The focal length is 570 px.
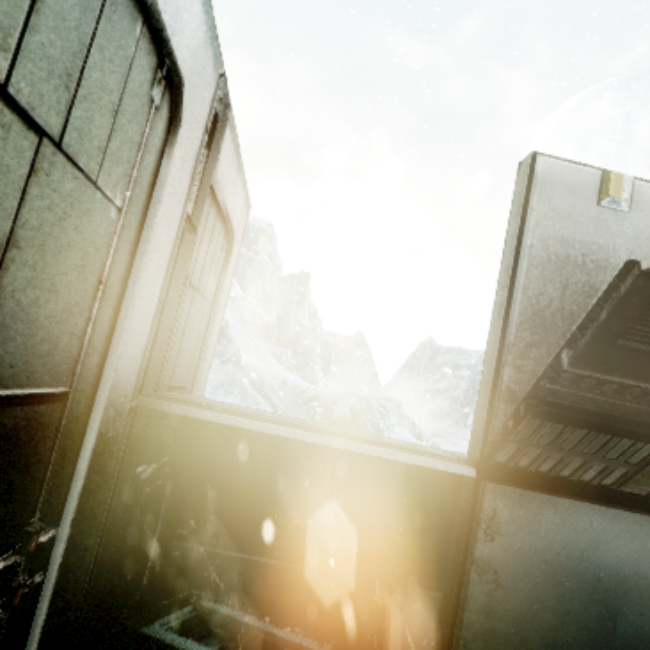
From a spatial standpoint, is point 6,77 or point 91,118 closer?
point 6,77

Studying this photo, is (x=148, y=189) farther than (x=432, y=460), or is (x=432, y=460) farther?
(x=432, y=460)

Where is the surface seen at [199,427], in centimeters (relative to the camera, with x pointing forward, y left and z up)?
(314, 68, -55)

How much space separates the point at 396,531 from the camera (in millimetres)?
3565

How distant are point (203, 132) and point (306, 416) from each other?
28560 millimetres

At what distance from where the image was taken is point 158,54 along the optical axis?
5.10ft

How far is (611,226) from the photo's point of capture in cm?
231

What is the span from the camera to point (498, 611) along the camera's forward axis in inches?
84.0

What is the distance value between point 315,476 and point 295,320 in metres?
44.6

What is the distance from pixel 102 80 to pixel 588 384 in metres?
1.62

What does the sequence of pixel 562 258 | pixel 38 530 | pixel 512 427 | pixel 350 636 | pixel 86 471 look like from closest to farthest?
pixel 38 530 → pixel 86 471 → pixel 512 427 → pixel 562 258 → pixel 350 636

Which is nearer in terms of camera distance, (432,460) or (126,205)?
(126,205)

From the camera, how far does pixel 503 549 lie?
2157 mm

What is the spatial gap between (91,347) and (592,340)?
54.5 inches

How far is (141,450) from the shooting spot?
8.25 ft

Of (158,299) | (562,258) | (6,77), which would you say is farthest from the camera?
(562,258)

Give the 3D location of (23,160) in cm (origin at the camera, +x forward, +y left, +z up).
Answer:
(102, 54, 29)

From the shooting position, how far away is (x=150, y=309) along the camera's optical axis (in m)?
2.00

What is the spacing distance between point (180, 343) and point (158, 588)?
75.0 inches

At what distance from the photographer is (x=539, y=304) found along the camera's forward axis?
2.26 m

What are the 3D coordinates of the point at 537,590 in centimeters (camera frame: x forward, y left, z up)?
(215, -80, -99)

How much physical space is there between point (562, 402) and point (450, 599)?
36.9 inches

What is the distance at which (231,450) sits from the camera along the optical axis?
323 centimetres
